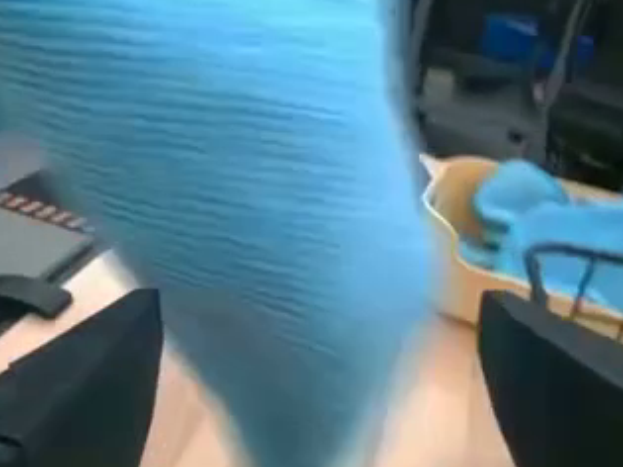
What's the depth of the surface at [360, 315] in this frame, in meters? 0.120
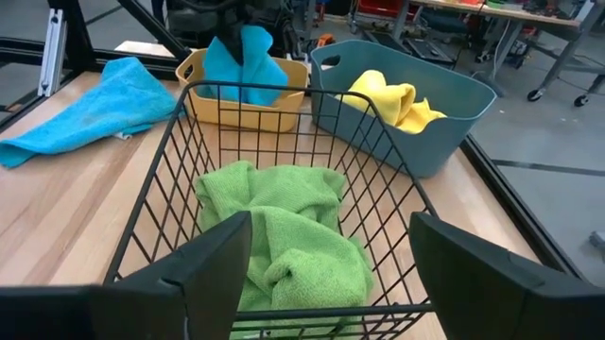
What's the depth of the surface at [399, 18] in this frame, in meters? 2.858
